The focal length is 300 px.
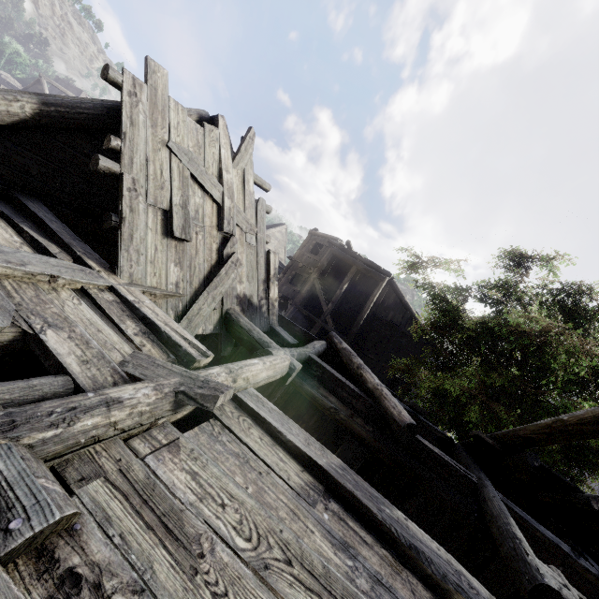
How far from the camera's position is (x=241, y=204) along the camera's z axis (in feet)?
22.0

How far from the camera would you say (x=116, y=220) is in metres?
4.17

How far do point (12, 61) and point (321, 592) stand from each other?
67299mm

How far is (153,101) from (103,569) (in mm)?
5856

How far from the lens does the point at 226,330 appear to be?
19.1ft

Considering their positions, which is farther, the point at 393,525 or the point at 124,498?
the point at 393,525

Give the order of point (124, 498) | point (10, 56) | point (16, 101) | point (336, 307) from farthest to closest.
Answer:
point (10, 56), point (336, 307), point (16, 101), point (124, 498)

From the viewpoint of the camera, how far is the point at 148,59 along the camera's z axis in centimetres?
489

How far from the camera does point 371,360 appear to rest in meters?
22.3

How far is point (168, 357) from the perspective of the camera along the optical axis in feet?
10.5

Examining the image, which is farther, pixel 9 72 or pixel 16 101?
pixel 9 72

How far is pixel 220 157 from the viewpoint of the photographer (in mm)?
6125

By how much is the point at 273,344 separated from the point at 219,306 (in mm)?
1252

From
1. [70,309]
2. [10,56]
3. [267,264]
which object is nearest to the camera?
[70,309]

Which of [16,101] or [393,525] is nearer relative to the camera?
[393,525]

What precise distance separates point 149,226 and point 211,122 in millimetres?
3227

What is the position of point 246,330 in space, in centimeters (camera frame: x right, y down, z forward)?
(-100, 59, 565)

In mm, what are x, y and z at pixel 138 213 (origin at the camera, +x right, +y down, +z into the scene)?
(-2369, -1257, 4395)

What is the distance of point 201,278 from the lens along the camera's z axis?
5.43 m

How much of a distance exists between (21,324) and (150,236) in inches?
98.6

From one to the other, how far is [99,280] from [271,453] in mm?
2882

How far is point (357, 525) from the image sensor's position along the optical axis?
2.56 m

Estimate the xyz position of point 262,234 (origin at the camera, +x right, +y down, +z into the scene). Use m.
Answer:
(-0.89, -1.57, 7.24)
